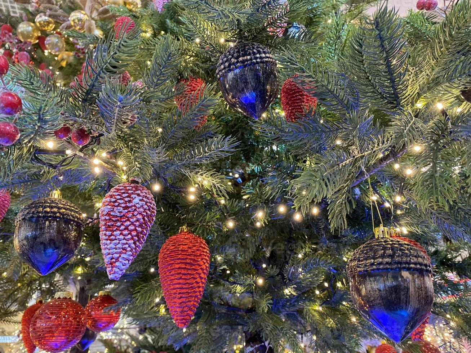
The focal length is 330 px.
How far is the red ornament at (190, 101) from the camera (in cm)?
57.2
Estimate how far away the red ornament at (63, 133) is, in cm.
41.6
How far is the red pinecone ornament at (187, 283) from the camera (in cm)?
48.6
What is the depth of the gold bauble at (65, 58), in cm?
119.5
